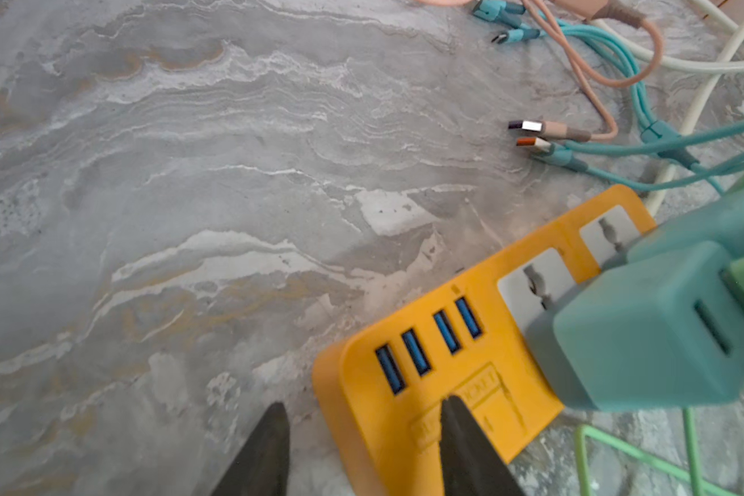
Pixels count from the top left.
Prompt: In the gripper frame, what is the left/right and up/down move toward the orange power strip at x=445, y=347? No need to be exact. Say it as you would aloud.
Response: two centimetres right, zero centimetres up

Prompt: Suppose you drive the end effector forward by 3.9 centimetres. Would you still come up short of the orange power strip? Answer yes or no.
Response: no

